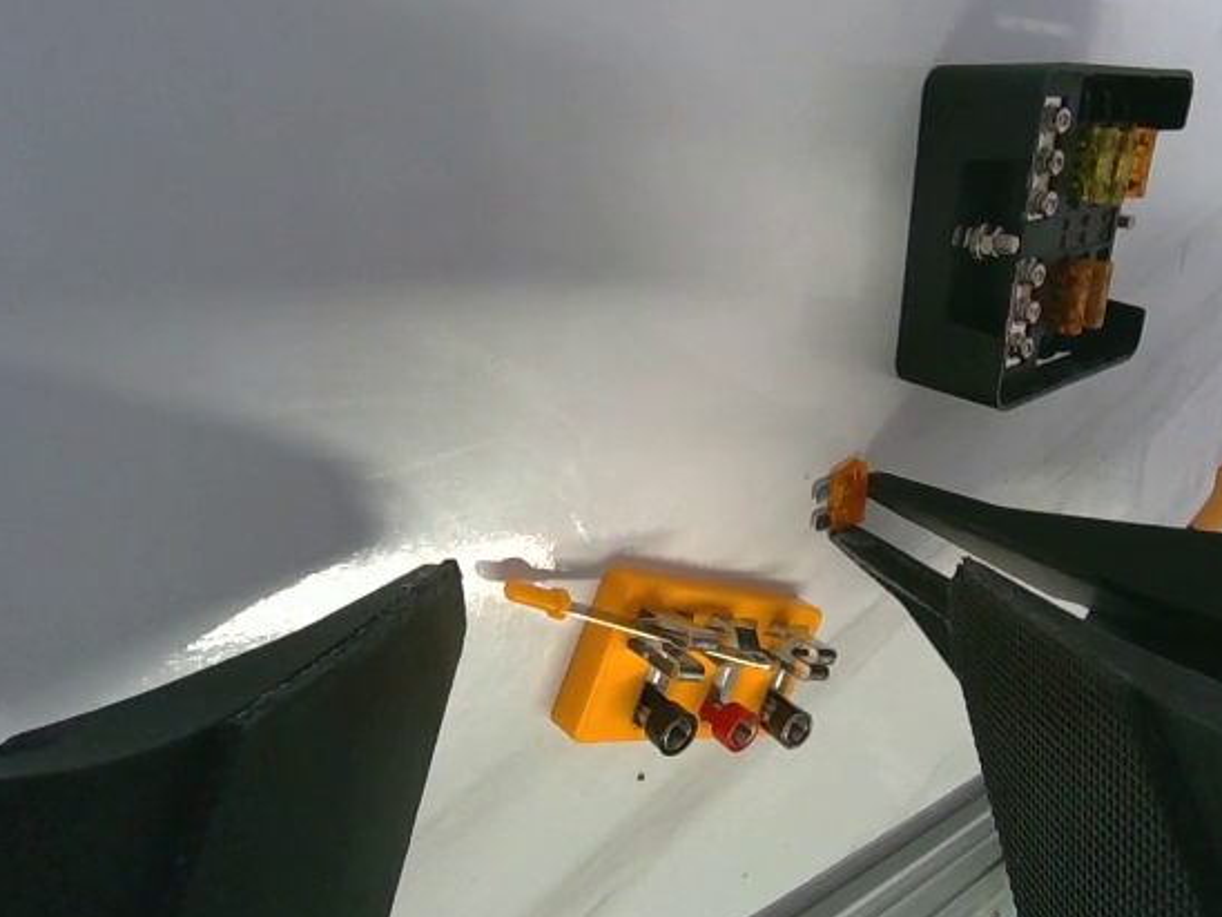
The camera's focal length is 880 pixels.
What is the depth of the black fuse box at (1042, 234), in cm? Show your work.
Actual size ≈ 8.7 cm
Edges: (1026, 401), (1060, 66)
Size in pixels = √((1060 - 1026)² + (401 - 66)²) = 337 px
Distance = focal length × actual size / size in pixels = 880 × 8.7 / 337 = 22.7 cm
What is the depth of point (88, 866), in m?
0.063
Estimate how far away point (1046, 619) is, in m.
0.112
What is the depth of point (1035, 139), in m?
0.212
